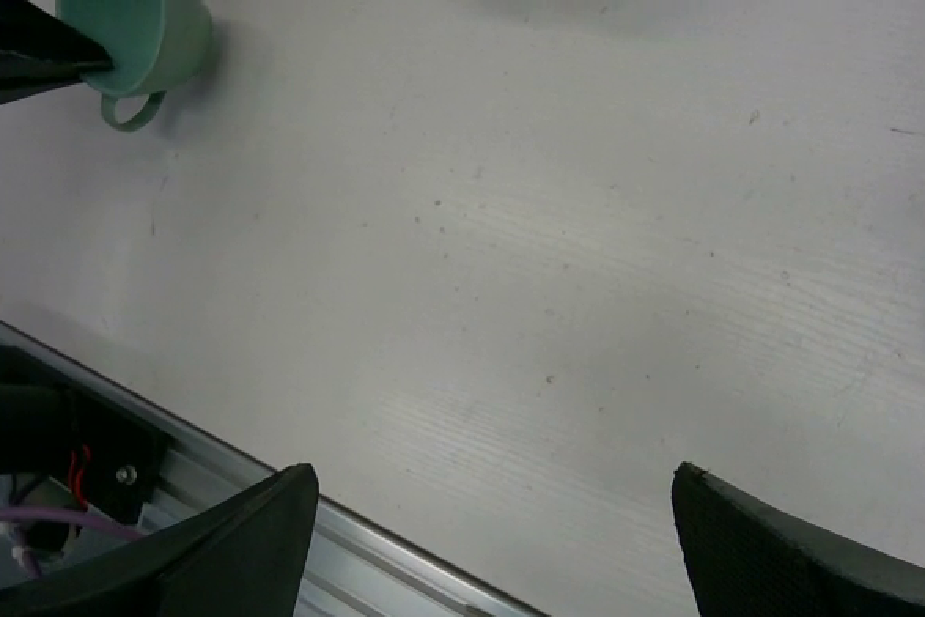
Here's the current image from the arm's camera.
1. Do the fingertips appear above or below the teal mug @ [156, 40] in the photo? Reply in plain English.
In the photo, the fingertips are below the teal mug @ [156, 40].
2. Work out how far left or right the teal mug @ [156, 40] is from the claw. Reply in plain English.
Lining my fingers up with the teal mug @ [156, 40] takes a sideways move of 206 mm to the left.
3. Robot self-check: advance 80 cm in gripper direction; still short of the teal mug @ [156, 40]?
No.
